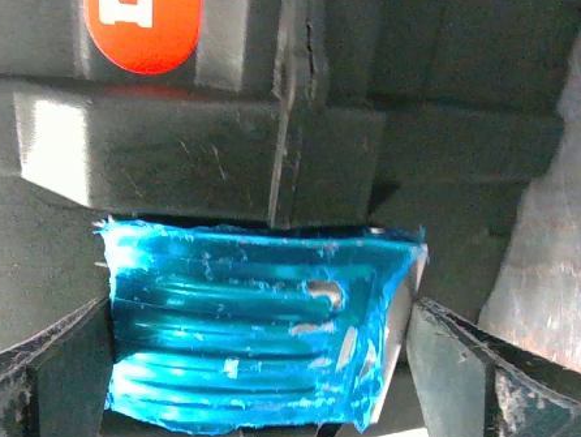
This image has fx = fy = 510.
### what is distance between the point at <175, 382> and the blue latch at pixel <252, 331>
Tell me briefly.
Straight line: 1.0 in.

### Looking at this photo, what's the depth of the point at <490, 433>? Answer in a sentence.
It's roughly 3.7 in from the lens.

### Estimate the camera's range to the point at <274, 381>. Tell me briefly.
5.3 in.

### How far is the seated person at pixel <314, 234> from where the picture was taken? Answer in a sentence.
I can't find the seated person in this picture.

